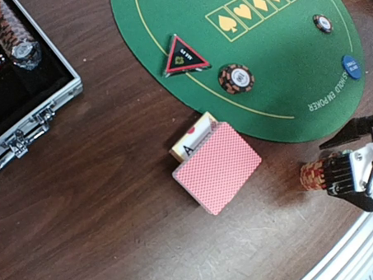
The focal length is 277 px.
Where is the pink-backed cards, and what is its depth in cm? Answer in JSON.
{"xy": [218, 167], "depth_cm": 29.9}
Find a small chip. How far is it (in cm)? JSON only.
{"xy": [323, 23], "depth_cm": 38.7}
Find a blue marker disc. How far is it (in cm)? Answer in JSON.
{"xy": [351, 66], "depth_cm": 38.7}
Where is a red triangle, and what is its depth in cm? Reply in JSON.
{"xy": [183, 56], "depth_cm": 33.5}
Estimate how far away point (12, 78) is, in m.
0.300
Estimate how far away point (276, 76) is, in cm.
36.3
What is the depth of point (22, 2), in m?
0.331
